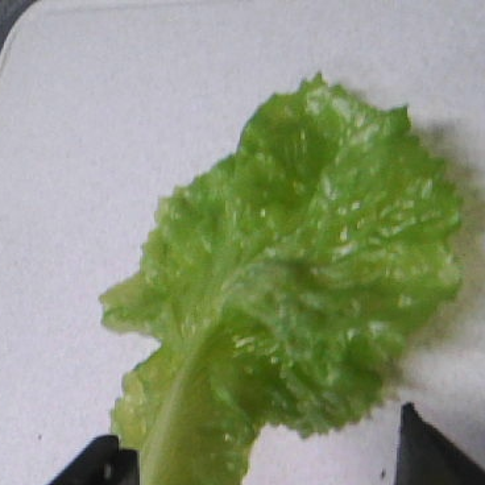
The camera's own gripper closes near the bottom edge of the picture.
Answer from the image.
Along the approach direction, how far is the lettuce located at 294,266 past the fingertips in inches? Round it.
3 in

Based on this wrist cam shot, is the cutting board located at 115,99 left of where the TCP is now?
yes

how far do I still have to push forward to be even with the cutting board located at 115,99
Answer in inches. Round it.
8 in

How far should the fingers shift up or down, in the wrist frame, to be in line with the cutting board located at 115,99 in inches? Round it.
up: 2 in

